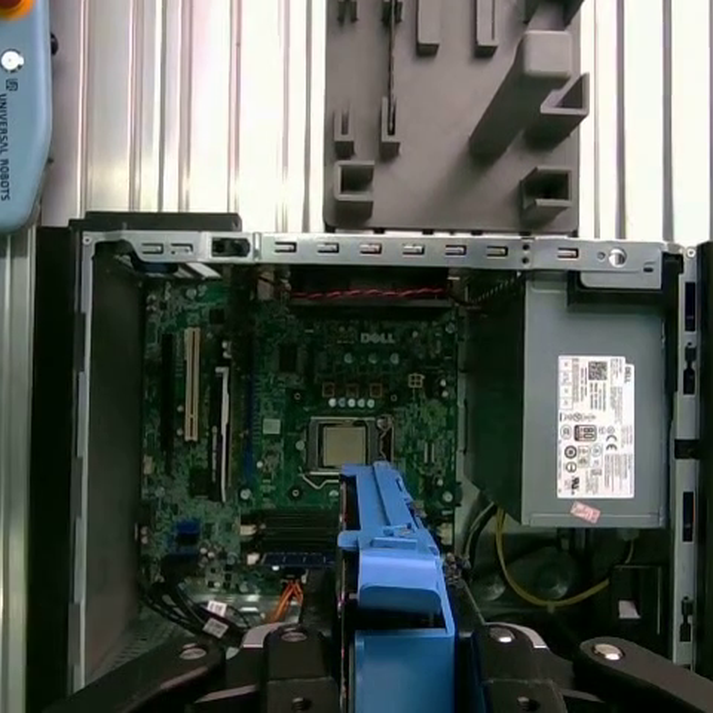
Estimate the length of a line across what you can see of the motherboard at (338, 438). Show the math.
Actual size ≈ 24.2 cm
Edge pixels: (144, 434), (456, 442)
Size in the image = √((456 - 144)² + (442 - 434)²) = 312 px
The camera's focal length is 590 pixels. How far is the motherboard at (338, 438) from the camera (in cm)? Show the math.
Distance = focal length · actual size / size in the image = 590 · 24.2 / 312 = 45.8 cm
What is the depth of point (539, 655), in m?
0.108
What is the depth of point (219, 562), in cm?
45.1
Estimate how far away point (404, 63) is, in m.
0.467
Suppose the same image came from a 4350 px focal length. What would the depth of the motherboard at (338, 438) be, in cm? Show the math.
Distance = focal length · actual size / size in the image = 4350 · 24.2 / 312 = 337.4 cm
